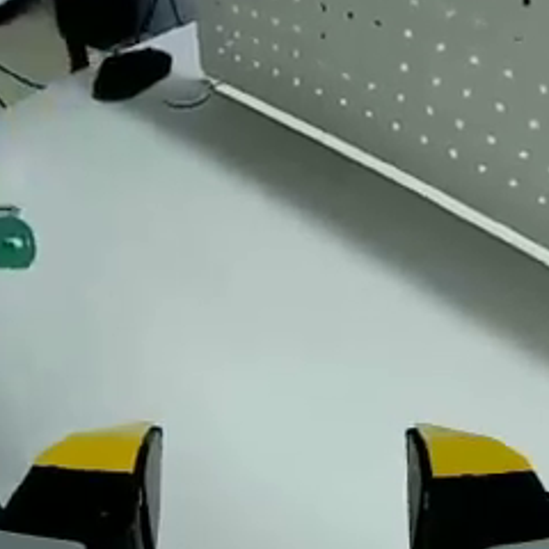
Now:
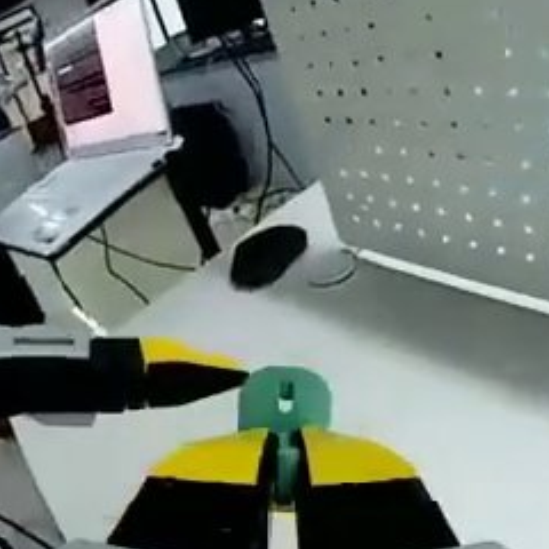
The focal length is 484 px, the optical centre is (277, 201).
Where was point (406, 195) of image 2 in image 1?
[268, 35]
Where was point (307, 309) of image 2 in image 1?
[157, 126]
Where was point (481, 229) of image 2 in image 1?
[329, 79]
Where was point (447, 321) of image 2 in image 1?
[280, 157]
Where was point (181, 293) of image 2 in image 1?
[43, 95]
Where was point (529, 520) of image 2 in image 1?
[320, 343]
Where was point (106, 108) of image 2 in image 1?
out of view
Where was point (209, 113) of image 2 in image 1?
out of view
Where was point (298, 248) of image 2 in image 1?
[161, 71]
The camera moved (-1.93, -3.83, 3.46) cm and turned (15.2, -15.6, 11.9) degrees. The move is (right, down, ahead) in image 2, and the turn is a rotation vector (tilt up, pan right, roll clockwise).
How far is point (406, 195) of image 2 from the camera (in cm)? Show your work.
Match in image 1: (268, 35)
Lens distortion: too large to triangulate
Depth by eye ≈ 39.8 cm
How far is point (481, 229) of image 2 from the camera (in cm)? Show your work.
Match in image 1: (329, 79)
Lens distortion: too large to triangulate
Depth by eye ≈ 35.2 cm
